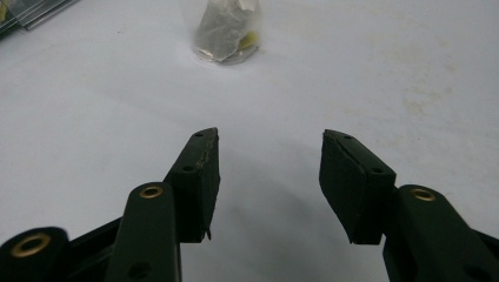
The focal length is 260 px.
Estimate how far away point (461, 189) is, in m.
0.12
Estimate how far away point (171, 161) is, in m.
0.13
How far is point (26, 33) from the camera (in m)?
0.19
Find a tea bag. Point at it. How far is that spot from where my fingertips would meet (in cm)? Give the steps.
Where the fingertips would meet: at (269, 155), depth: about 11.2 cm
Tea bag: at (227, 34), depth: about 16.1 cm
Ahead = object depth - fingertip depth = 16.1 - 11.2 = 4.9 cm
Right of the fingertips: about -2.2 cm
Down from the fingertips: about -7.4 cm
Total distance = sqrt(ahead^2 + right^2 + down^2) = sqrt(4.9^2 + (-2.2)^2 + (-7.4)^2) = 9.1 cm
